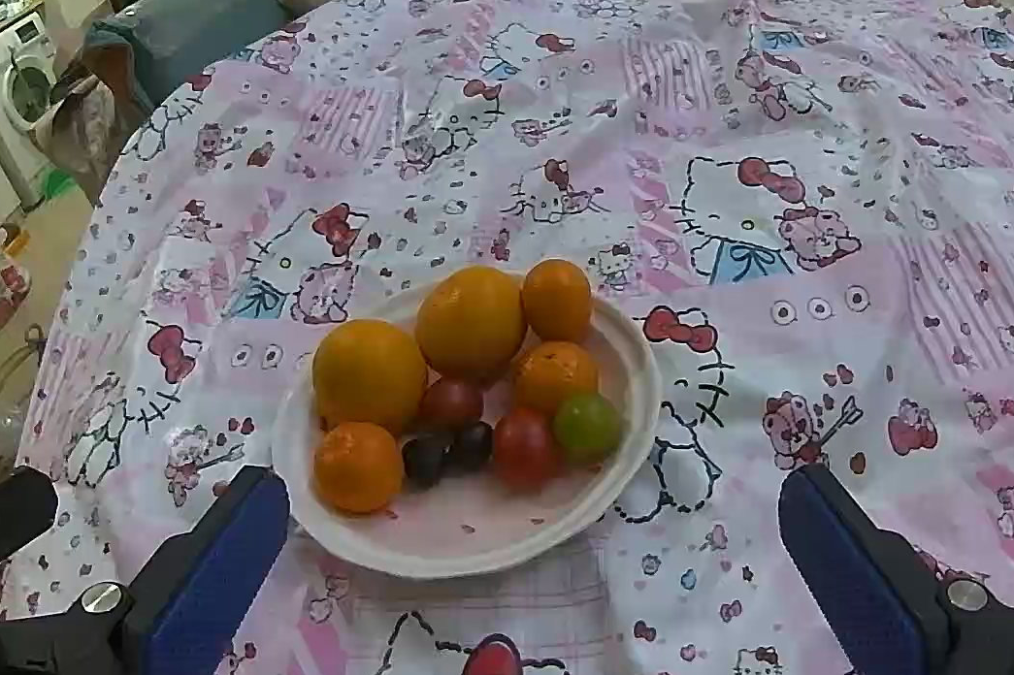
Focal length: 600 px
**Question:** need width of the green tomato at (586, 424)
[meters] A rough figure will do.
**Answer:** ~0.03m.

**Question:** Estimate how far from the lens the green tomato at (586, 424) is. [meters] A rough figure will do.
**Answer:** ~0.27m.

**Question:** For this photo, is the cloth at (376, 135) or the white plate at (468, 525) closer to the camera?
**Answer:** The white plate.

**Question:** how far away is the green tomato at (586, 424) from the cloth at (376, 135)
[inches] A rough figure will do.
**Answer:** ~16in.

